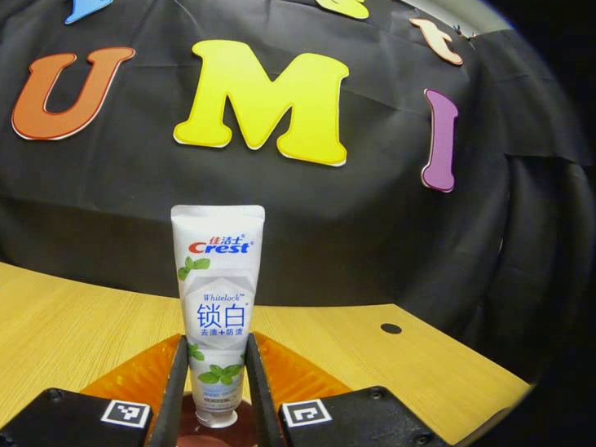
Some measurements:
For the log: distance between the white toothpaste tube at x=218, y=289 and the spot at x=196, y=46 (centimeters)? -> 56cm.
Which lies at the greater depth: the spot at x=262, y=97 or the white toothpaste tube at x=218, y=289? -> The spot at x=262, y=97.
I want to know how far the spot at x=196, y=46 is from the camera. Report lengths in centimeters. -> 39cm.
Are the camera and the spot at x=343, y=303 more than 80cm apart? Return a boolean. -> False
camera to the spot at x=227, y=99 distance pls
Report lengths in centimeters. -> 43cm.
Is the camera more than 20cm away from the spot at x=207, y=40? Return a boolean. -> True
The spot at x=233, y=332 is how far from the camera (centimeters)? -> 11cm.
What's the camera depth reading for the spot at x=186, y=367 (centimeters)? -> 10cm.
